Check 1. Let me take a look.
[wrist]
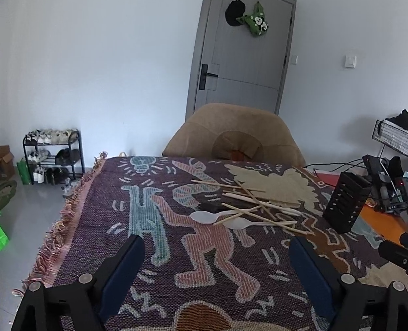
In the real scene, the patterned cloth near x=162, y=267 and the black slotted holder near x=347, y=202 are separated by 15.0 inches, point to point.
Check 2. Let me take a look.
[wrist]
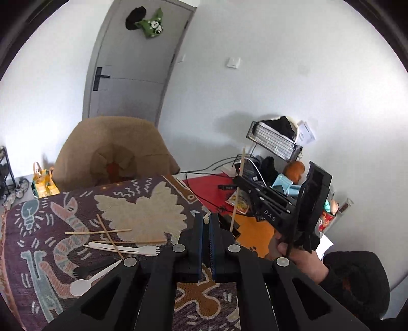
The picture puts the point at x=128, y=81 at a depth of 46.3 inches.
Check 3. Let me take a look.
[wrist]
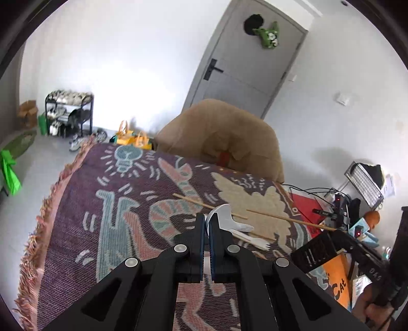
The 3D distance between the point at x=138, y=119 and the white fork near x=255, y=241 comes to 64.2 inches.
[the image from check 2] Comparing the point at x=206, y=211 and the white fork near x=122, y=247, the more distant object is the point at x=206, y=211.
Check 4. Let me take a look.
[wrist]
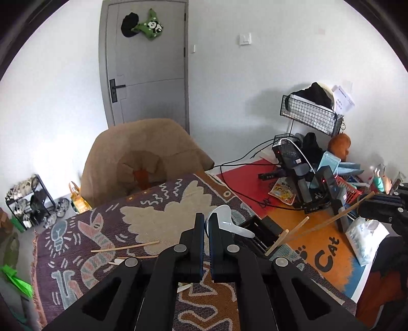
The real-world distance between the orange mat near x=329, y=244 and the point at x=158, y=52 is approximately 69.9 inches.
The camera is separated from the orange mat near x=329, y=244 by 12.2 inches.
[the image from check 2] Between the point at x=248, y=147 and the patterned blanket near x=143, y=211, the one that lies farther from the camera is the point at x=248, y=147.
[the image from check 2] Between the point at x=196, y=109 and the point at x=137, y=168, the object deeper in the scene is the point at x=196, y=109.
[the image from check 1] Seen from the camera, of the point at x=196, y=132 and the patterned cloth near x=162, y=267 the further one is the point at x=196, y=132.
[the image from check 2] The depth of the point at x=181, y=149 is 55.9 inches.
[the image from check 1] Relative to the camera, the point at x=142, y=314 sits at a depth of 7.3 inches.
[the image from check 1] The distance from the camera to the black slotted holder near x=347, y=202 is 13.5 inches.
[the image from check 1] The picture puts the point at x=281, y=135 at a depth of 30.8 inches.
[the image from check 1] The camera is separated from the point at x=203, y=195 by 17.6 inches.
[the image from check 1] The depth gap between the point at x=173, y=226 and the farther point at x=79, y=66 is 41.8 inches.
